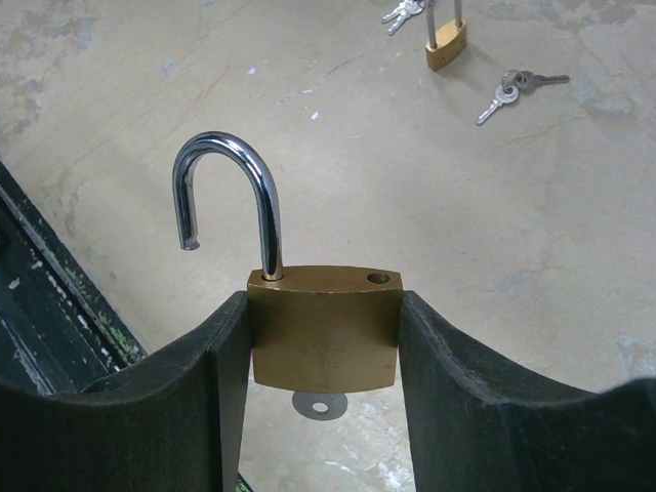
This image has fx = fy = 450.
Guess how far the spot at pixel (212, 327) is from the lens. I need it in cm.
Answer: 10.8 centimetres
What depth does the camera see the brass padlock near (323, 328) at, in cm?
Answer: 13.5 centimetres
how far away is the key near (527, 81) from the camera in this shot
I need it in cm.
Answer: 30.0 centimetres
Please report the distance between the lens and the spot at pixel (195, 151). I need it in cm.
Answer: 13.2 centimetres
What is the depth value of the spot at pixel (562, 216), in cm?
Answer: 28.3 centimetres
